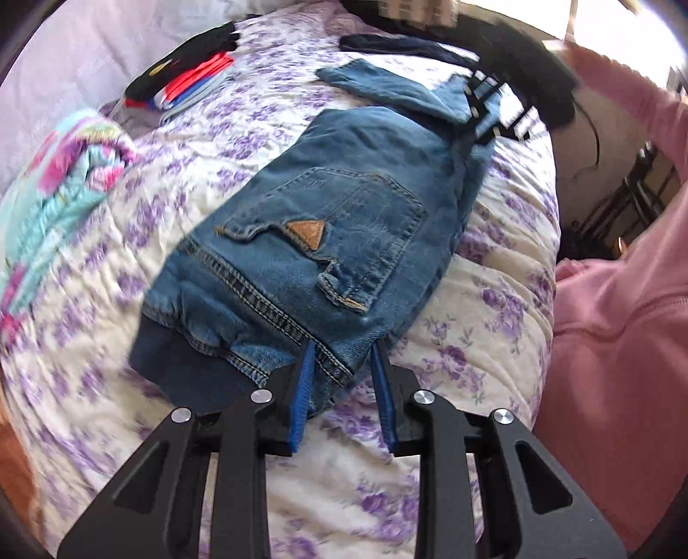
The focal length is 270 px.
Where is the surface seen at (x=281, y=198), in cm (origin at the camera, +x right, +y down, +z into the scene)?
(-4.4, -6.1, 18.4)

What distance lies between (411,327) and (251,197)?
150 millimetres

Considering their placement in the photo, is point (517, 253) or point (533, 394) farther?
point (517, 253)

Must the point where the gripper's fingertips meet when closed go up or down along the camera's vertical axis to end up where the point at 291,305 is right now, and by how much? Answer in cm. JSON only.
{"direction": "up", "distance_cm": 2.3}

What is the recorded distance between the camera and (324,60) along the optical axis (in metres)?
0.464

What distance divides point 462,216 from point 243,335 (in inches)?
7.55

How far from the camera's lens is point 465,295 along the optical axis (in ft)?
0.576

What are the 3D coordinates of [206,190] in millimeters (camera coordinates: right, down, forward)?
(-139, -95, 236)

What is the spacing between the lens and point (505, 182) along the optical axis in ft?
0.815

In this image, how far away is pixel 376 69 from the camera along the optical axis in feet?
1.202

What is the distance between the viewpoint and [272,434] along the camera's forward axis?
62 mm

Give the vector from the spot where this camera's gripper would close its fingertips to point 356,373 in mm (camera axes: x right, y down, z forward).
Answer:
(9, 16, 12)

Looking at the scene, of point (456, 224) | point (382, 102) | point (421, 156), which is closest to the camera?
point (456, 224)

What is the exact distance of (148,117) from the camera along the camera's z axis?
1.136 feet

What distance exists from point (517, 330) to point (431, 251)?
3.50 inches

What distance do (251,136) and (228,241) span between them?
0.226 metres

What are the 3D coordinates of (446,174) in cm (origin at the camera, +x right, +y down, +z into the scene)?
(10.1, -10.4, 22.5)

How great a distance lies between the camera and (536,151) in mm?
286

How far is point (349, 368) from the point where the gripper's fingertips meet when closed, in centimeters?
1.0

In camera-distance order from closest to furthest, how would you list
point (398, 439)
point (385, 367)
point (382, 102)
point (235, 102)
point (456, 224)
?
point (398, 439) < point (385, 367) < point (456, 224) < point (382, 102) < point (235, 102)

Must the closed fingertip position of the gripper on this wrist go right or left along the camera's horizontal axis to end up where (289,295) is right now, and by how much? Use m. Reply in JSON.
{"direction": "left", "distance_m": 0.028}

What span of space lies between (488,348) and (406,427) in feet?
0.395

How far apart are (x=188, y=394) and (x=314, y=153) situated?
0.214m

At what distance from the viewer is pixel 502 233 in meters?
0.214

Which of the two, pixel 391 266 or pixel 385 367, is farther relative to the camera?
pixel 391 266

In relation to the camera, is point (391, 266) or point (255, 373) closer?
point (255, 373)

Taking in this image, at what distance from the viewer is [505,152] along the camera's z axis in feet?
0.897
